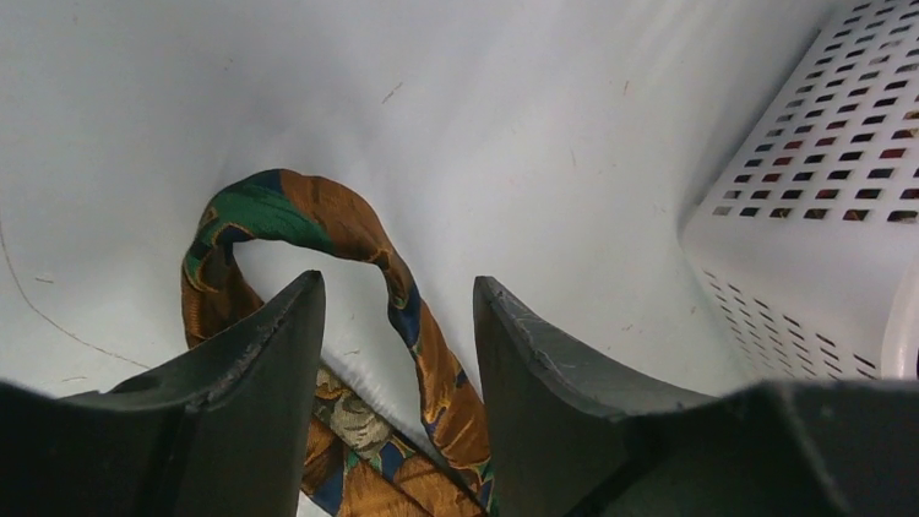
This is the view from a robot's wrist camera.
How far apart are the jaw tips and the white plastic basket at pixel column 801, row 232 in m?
0.174 m from the fingertips.
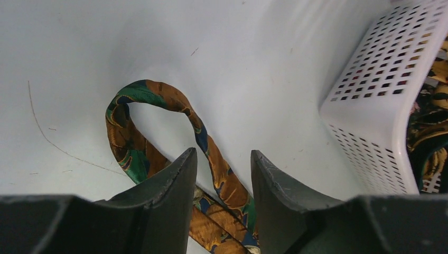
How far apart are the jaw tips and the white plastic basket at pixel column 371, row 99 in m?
0.170 m from the fingertips.
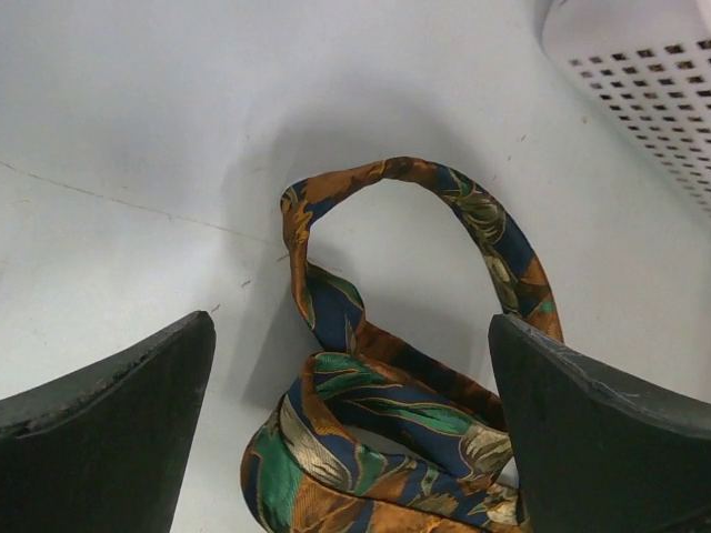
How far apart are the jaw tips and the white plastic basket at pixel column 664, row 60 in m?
0.194 m from the fingertips.
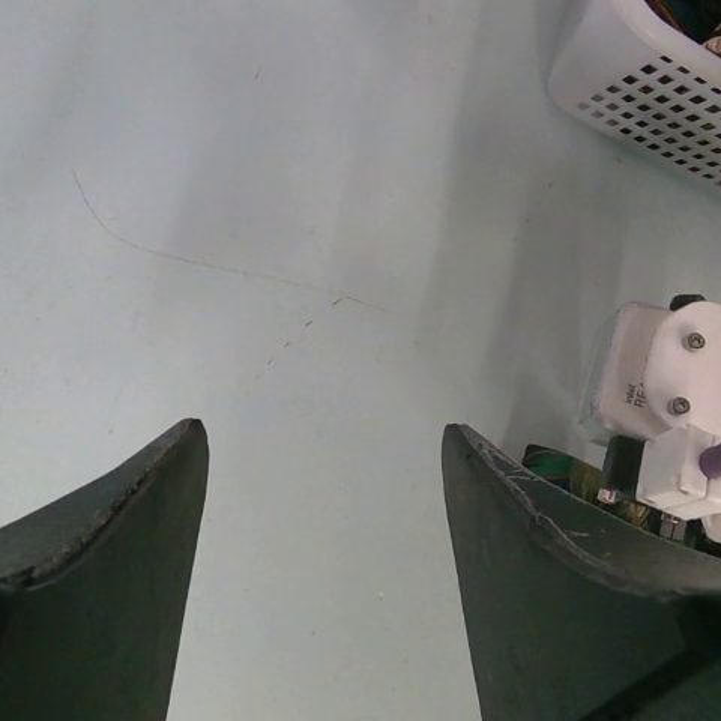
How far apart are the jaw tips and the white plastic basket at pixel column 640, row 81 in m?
0.289 m from the fingertips.
